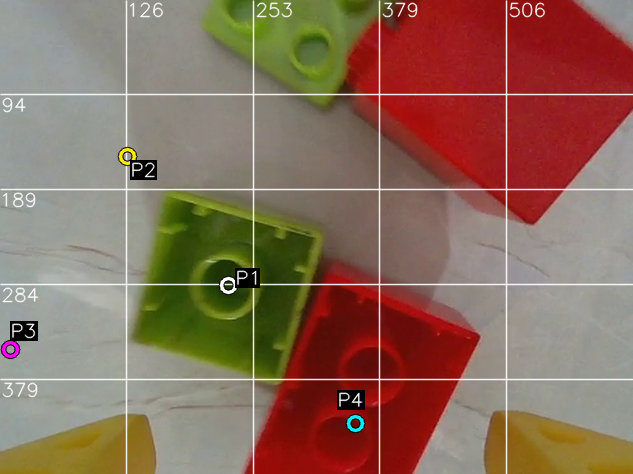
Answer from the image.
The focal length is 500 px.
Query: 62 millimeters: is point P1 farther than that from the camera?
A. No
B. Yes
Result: B
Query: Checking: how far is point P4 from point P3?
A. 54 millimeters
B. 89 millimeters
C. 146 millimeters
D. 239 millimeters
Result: B
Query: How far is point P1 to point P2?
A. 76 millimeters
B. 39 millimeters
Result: B
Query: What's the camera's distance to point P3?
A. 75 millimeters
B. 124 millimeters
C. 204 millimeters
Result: B
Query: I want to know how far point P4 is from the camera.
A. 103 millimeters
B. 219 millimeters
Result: A
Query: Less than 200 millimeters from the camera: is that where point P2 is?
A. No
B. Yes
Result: B
